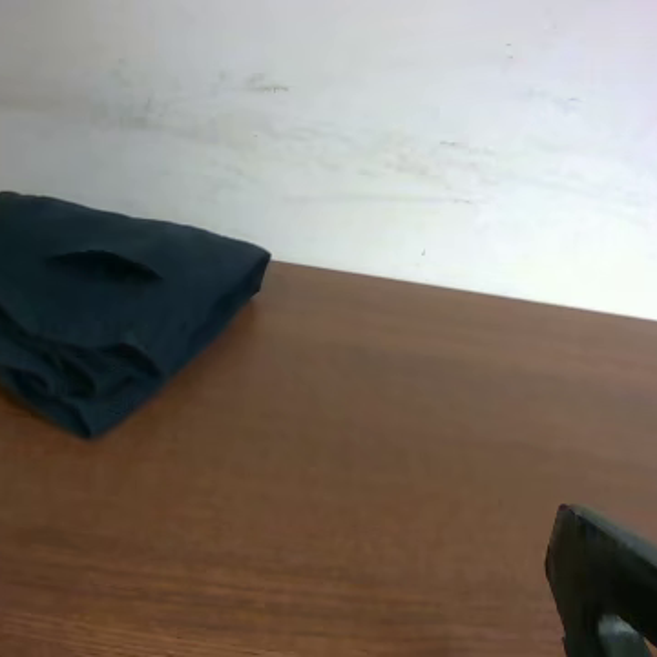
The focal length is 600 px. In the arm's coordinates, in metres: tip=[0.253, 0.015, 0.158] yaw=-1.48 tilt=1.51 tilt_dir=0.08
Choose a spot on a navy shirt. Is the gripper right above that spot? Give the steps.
Navy shirt: at (37, 302)
Going straight down, the gripper lands: below the picture
Offset right in the picture ≈ -0.141 m
Offset up in the picture ≈ 0.300 m
Picture right, in the arm's axes = (cos(yaw), sin(yaw)) = (cos(-1.48), sin(-1.48)) = (0.091, -0.996)
Picture up, in the arm's axes = (-sin(yaw), cos(yaw)) = (0.996, 0.091)
Move = offset right × picture right + offset up × picture up = -0.141 × (0.091, -0.996) + 0.300 × (0.996, 0.091) = (0.286, 0.168) m
New position = tip + move = (0.253, 0.015) + (0.286, 0.168) = (0.539, 0.183) m
Distance to move = √(0.286² + 0.168²) = 0.332 m
Lined up (within 0.02 m)? 0.332 ≥ 0.02, so no
